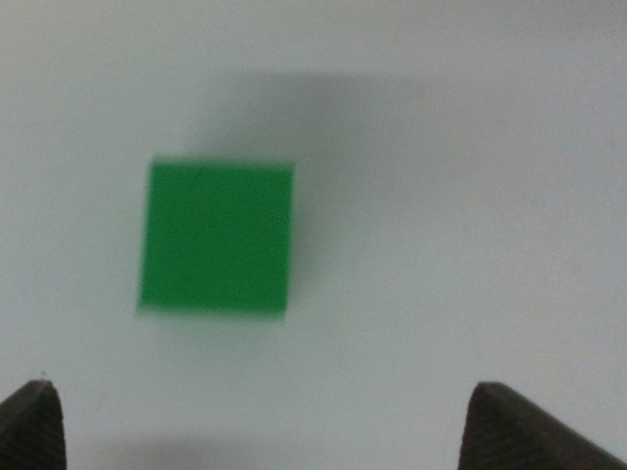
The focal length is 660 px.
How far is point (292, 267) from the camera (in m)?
0.264
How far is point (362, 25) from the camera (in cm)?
27.0
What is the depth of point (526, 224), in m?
0.267
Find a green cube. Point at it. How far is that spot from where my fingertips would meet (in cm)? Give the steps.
Where the fingertips would meet: at (260, 434), depth ≈ 11.9 cm
Green cube: at (218, 218), depth ≈ 21.1 cm
Ahead = object depth − fingertip depth = 21.1 − 11.9 = 9.2 cm
Right of the fingertips ≈ -0.8 cm
Down from the fingertips ≈ -4.5 cm
Total distance = √(ahead² + right² + down²) = √(9.2² + (-0.8)² + (-4.5)²) = 10.3 cm
